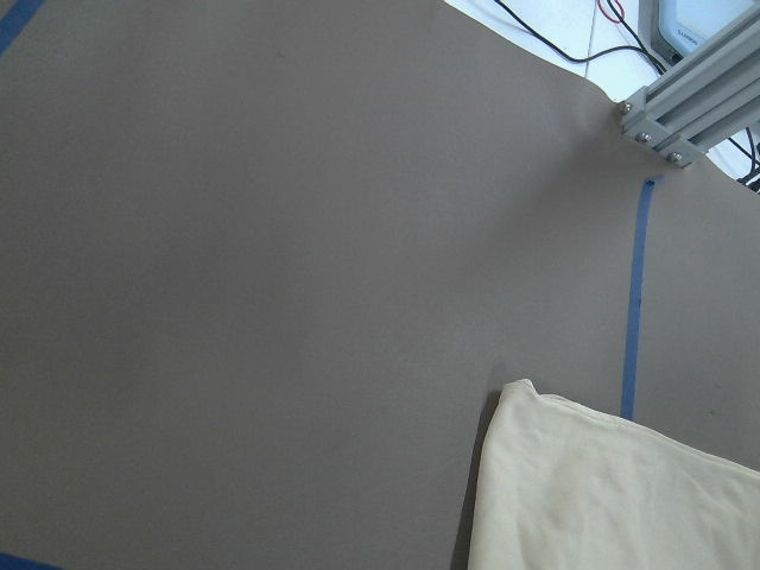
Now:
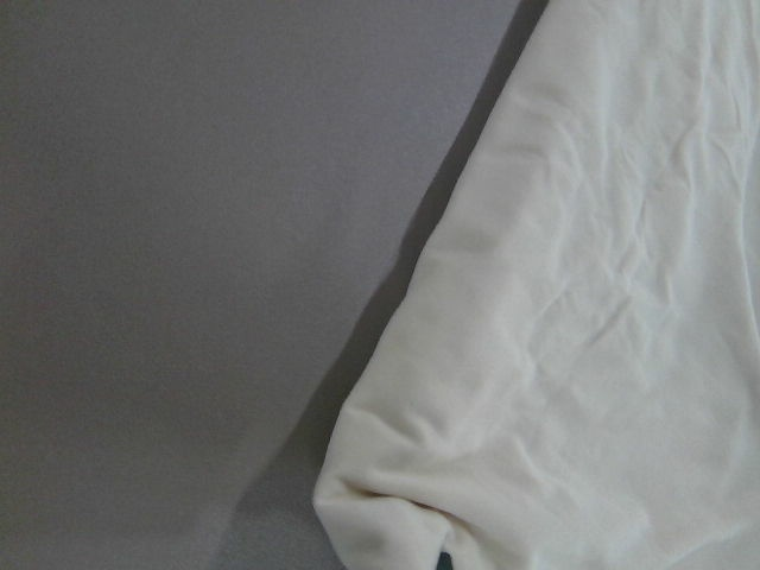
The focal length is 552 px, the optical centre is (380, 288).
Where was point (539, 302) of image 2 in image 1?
out of view
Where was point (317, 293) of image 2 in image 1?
out of view
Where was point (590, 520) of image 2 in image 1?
out of view
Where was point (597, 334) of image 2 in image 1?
out of view
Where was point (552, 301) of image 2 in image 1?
out of view
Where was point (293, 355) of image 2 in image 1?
out of view
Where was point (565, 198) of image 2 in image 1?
out of view
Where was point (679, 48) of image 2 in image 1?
out of view
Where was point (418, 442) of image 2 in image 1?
out of view
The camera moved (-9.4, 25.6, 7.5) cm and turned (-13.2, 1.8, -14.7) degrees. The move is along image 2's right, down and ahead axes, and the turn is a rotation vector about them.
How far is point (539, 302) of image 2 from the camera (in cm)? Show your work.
Match in image 1: out of view, so can't triangulate
Depth by eye ≈ 18.9 cm
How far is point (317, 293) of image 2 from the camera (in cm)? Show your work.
Match in image 1: out of view, so can't triangulate
Depth by eye ≈ 16.3 cm
